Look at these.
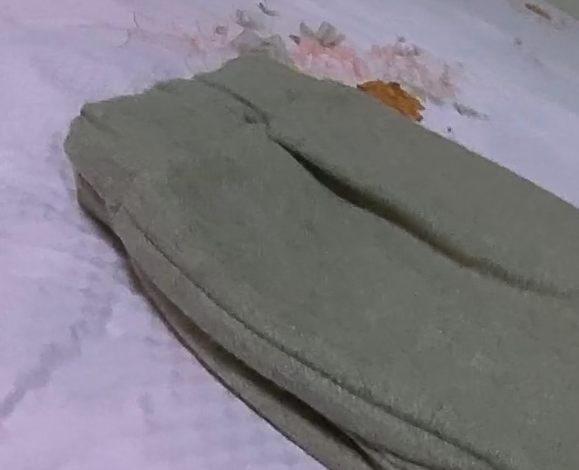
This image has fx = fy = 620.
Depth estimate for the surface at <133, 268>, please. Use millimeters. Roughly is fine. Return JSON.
{"value_mm": 217}
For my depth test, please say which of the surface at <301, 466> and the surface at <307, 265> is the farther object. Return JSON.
{"value": "surface at <307, 265>"}
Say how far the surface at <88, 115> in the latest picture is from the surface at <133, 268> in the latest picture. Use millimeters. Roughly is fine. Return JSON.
{"value_mm": 67}
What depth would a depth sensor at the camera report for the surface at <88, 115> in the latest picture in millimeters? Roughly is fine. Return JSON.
{"value_mm": 233}
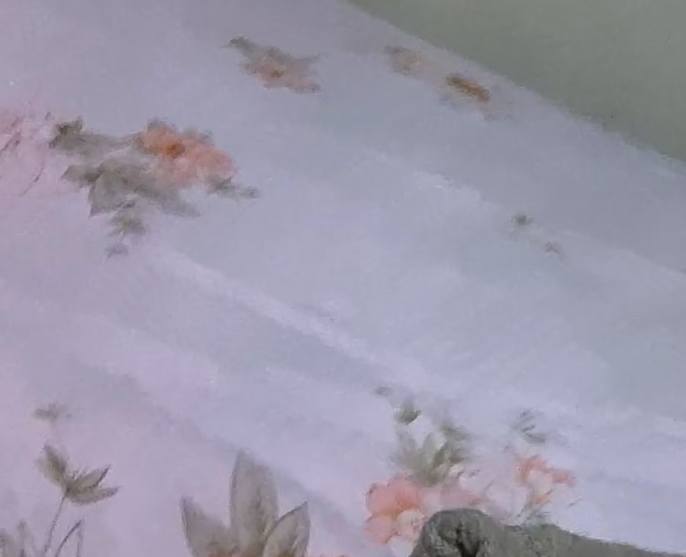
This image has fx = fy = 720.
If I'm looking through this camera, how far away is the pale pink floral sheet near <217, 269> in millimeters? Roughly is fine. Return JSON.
{"value_mm": 303}
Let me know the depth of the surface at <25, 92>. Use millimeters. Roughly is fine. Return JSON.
{"value_mm": 379}
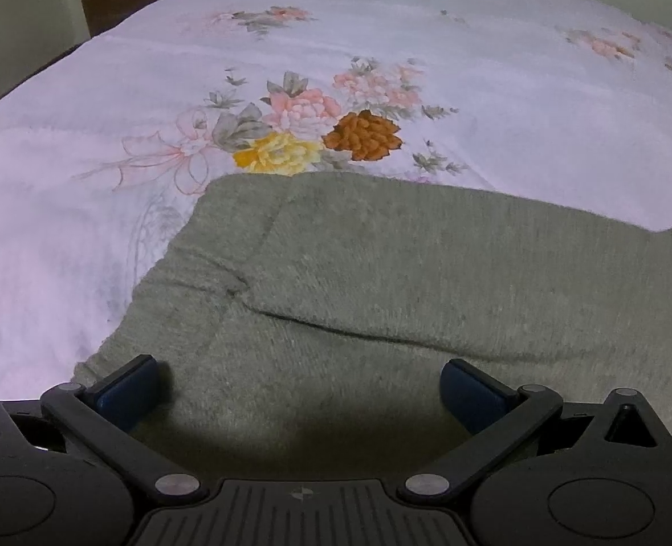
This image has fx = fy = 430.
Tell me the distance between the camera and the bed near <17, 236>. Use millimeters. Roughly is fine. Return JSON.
{"value_mm": 226}
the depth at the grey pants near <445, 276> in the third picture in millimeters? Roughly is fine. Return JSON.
{"value_mm": 191}
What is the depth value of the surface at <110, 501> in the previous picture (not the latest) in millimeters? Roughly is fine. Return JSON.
{"value_mm": 188}
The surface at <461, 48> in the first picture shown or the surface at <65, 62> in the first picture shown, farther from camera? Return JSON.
{"value": "surface at <461, 48> in the first picture shown"}
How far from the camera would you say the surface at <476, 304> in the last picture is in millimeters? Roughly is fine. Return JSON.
{"value_mm": 184}
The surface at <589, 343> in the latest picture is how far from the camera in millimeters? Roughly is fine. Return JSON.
{"value_mm": 177}
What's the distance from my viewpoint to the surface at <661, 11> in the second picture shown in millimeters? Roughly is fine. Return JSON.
{"value_mm": 1385}
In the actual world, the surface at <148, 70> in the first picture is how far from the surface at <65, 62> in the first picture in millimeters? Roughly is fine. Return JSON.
{"value_mm": 51}
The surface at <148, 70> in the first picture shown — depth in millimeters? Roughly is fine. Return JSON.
{"value_mm": 357}
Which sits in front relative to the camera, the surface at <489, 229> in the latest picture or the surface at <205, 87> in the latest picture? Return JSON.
{"value": "surface at <489, 229> in the latest picture"}
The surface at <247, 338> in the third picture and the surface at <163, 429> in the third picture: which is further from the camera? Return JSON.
{"value": "surface at <247, 338> in the third picture"}
